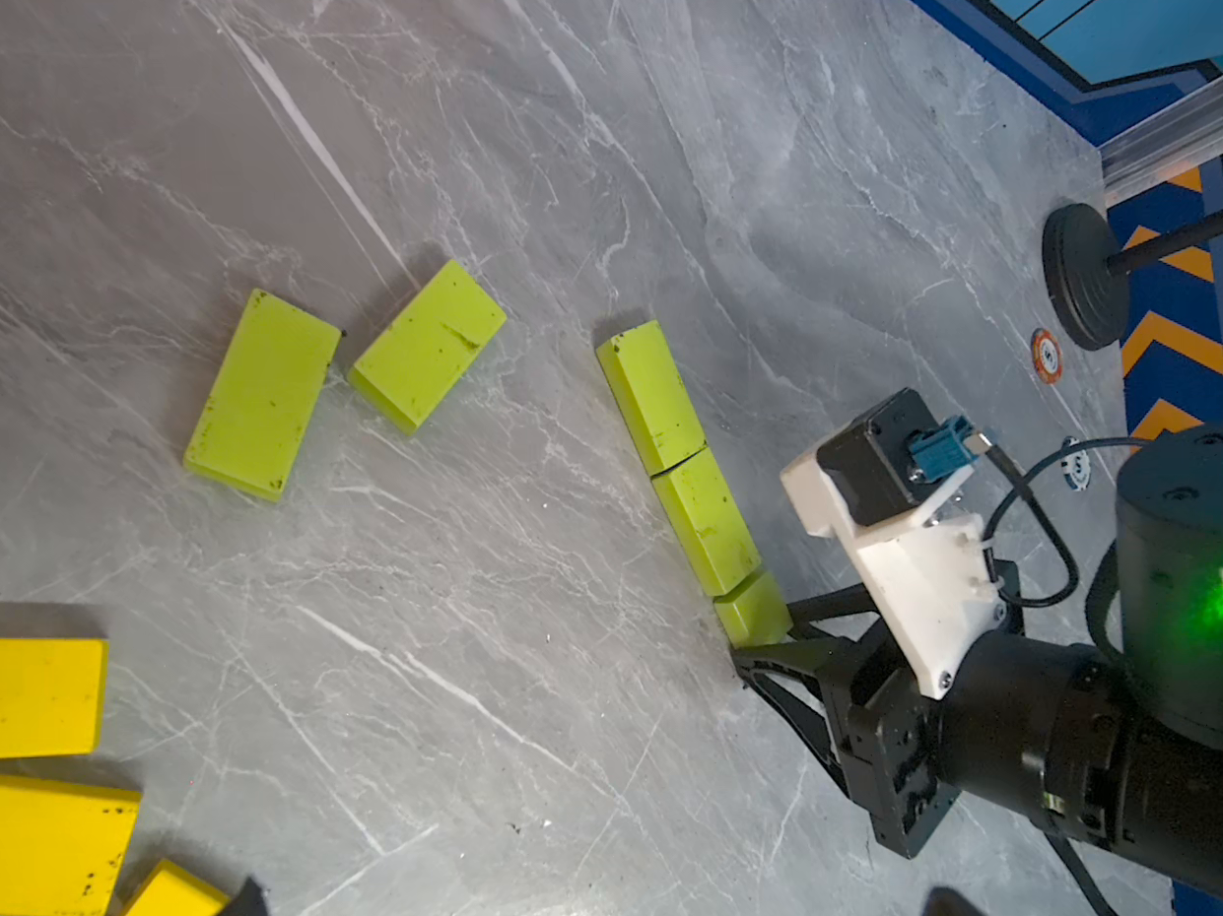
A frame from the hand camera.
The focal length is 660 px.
Measure the lime-green block located at [421, 355] for me, longest side. Answer in millimetres. Number only.
62

which one is more distant the lime-green block located at [421, 355] or the green brick located at [638, 362]
green brick

